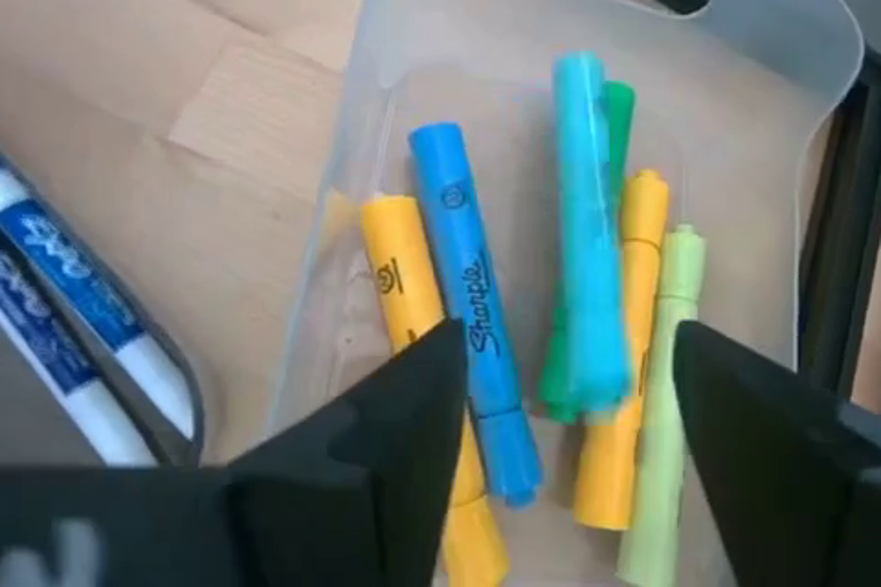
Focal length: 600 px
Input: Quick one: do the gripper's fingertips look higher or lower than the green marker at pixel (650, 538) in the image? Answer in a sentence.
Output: The gripper's fingertips are higher in the image.
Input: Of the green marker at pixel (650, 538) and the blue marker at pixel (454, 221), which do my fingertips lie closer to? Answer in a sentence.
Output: Given the green marker at pixel (650, 538) and the blue marker at pixel (454, 221), the closer one to the gripper is the blue marker.
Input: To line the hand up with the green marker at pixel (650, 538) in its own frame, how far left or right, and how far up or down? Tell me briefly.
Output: Move 1.2 inches to the right and 3.6 inches down.
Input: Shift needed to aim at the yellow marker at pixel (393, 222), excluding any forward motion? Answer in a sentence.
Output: The end effector points straight at the yellow marker at pixel (393, 222) after shifting 1.9 inches to the left and 0.1 inches up.
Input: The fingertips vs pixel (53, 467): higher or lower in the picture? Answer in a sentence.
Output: The fingertips are higher in the picture.
